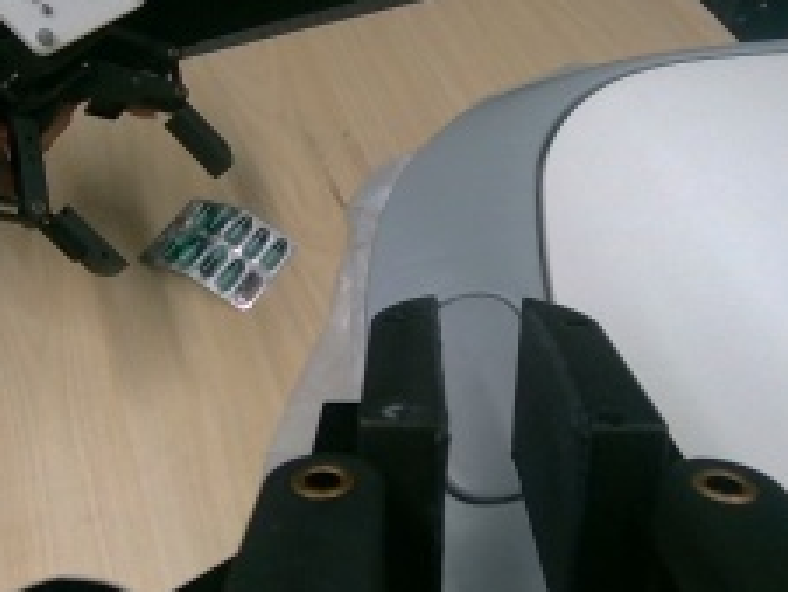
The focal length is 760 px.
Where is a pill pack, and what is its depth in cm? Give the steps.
Location: (215, 243)
Edge pixels: (171, 224), (275, 274)
Apparent size = √((275 - 171)² + (274 - 224)²) = 115 px
True size ≈ 7.3 cm
Depth = focal length · true size / apparent size = 760 · 7.3 / 115 = 48.2 cm
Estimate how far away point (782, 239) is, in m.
0.153
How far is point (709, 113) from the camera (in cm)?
17.3
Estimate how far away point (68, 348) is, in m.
0.428
